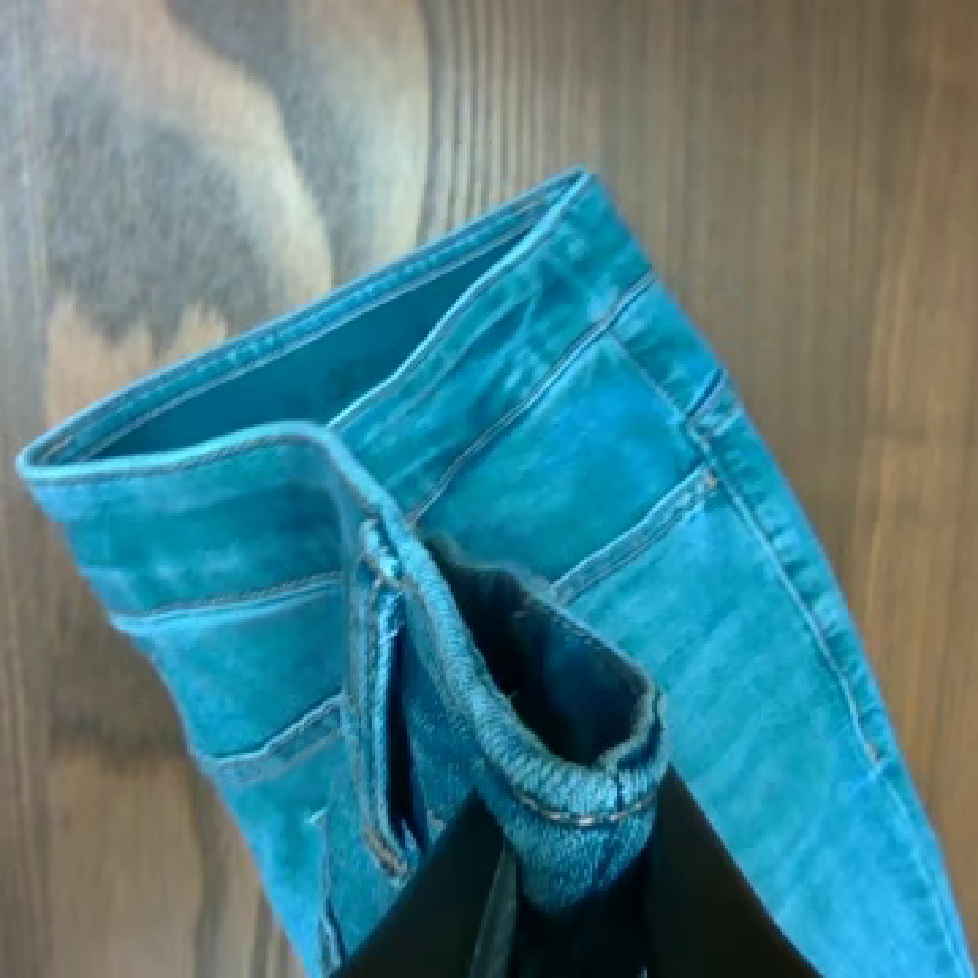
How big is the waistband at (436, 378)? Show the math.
True span ≈ 18.7 cm
Endpoints: (75, 556), (649, 275)
Span in the image = √((649 − 75)² + (556 − 275)²) = 639 px
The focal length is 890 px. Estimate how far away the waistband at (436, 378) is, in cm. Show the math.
Depth = focal length × true span ÷ span in the image = 890 × 18.7 ÷ 639 = 26.0 cm
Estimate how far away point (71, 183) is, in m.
0.23
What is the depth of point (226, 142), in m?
0.24
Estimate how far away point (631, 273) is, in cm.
28.1
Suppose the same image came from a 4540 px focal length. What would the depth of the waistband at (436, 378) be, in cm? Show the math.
Depth = focal length × true span ÷ span in the image = 4540 × 18.7 ÷ 639 = 132.9 cm
